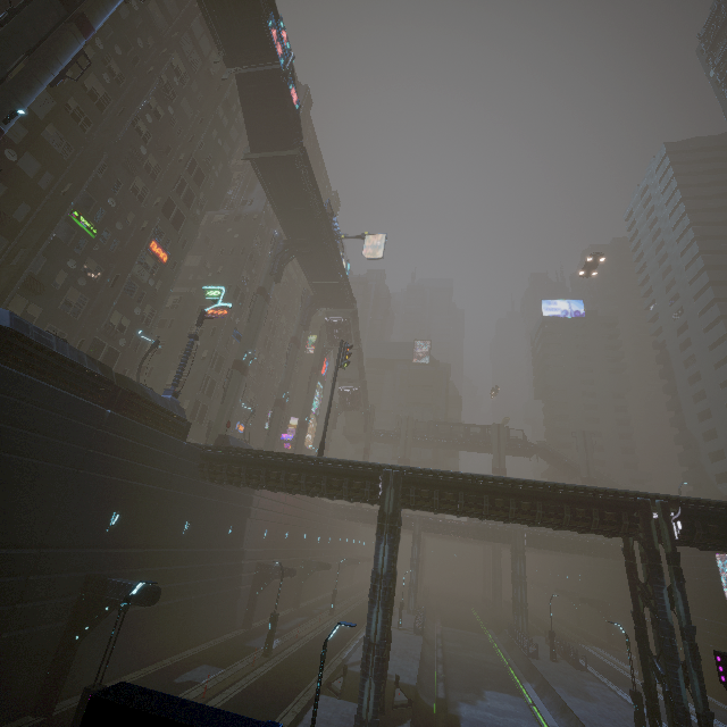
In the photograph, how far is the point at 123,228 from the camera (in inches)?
1200

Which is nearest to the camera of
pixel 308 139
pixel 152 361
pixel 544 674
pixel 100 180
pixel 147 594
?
pixel 147 594

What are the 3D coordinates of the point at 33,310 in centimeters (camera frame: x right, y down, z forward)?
(-2079, -333, 2291)

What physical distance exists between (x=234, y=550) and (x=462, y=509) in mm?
19030

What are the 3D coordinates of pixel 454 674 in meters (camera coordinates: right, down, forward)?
(7.76, 26.35, 30.83)

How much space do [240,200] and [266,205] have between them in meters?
4.14

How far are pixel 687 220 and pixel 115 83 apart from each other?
7970 centimetres

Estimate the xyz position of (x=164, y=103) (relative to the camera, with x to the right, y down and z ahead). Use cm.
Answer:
(-1764, -2296, 3216)

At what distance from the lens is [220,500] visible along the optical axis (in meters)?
26.9

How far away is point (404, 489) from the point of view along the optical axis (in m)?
20.9

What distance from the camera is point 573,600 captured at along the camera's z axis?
2386 inches

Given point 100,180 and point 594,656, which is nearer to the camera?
point 100,180

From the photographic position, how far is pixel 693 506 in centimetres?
1800

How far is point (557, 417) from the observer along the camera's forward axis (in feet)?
262

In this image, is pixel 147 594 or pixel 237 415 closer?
pixel 147 594

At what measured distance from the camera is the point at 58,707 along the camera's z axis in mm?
15352

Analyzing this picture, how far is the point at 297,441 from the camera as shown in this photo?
52.1m

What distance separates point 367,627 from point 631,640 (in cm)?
4674

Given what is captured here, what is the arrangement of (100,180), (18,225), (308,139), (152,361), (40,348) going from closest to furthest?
(40,348), (18,225), (100,180), (152,361), (308,139)

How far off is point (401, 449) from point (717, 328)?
5087 centimetres

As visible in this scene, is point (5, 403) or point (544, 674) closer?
point (5, 403)

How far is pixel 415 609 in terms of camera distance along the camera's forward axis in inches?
1875

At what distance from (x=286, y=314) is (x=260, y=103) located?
111 feet
